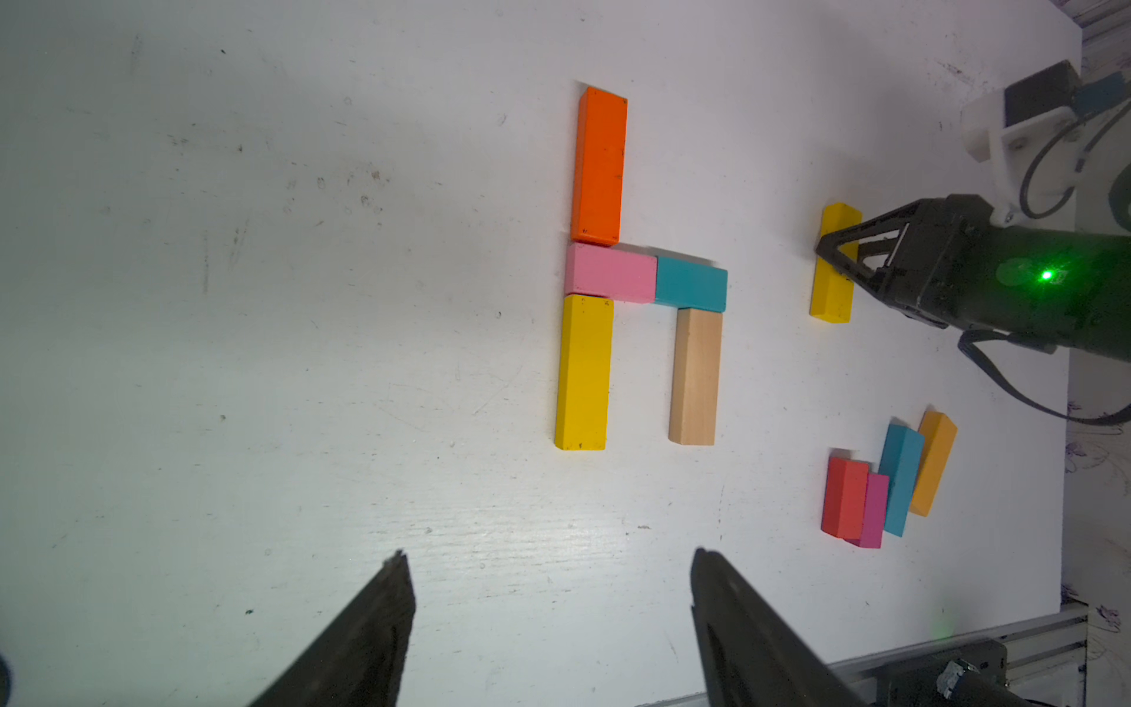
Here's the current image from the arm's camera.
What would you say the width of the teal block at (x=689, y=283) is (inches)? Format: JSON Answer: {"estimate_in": 1.1}
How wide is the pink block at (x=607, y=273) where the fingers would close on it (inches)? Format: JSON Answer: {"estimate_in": 1.1}
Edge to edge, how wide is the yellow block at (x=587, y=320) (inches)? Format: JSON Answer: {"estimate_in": 1.2}
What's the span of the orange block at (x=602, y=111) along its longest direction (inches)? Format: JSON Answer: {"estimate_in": 3.6}
